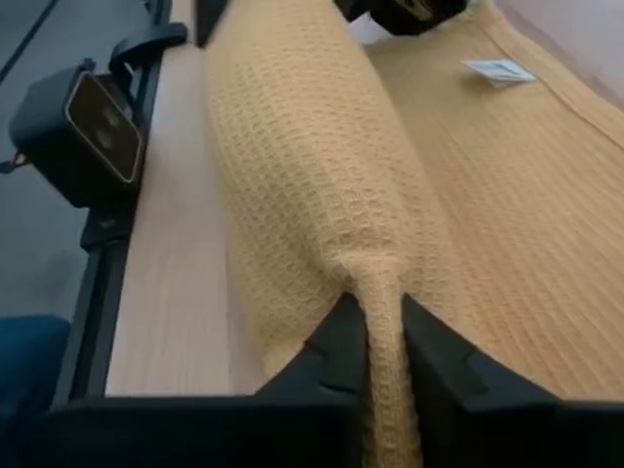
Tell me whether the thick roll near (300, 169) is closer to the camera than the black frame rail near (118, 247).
yes

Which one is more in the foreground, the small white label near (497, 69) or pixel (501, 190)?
pixel (501, 190)

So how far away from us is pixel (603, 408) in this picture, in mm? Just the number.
33

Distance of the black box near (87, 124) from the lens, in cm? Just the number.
18.9

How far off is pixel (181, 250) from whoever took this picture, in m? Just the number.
0.186

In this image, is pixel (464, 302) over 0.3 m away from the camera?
no

